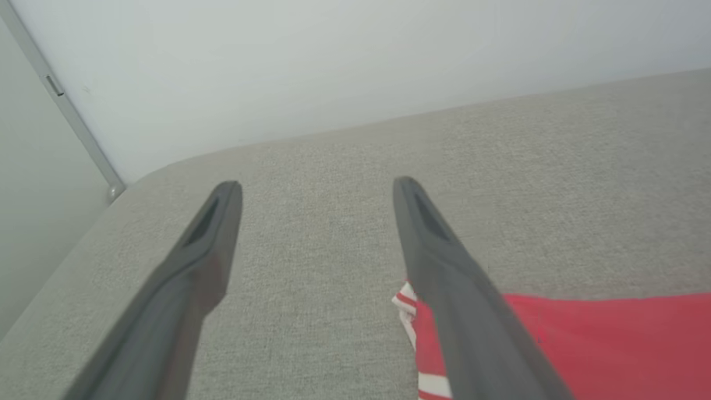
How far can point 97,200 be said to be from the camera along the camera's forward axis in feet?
2.29

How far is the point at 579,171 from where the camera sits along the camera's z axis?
0.32 m

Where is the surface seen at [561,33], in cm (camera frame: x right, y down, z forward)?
(31.2, -25.2, 56.4)

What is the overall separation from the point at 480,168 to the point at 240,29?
438mm

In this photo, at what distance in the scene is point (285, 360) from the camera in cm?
24.1

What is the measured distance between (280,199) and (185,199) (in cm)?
12.5

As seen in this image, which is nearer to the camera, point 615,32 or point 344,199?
point 344,199

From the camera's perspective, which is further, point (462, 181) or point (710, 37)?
point (710, 37)

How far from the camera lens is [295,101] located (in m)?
0.65

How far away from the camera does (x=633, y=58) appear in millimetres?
584

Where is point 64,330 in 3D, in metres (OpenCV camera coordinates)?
(-0.236, 0.107, 0.305)

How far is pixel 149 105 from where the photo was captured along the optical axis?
657 mm

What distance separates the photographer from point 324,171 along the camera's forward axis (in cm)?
40.0

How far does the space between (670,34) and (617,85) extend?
25.1 centimetres

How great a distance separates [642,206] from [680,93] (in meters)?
0.21

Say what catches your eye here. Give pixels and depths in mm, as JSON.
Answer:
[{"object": "garment", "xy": [659, 338], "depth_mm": 212}]

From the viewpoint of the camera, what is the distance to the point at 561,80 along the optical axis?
60.7cm

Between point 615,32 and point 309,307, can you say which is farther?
point 615,32
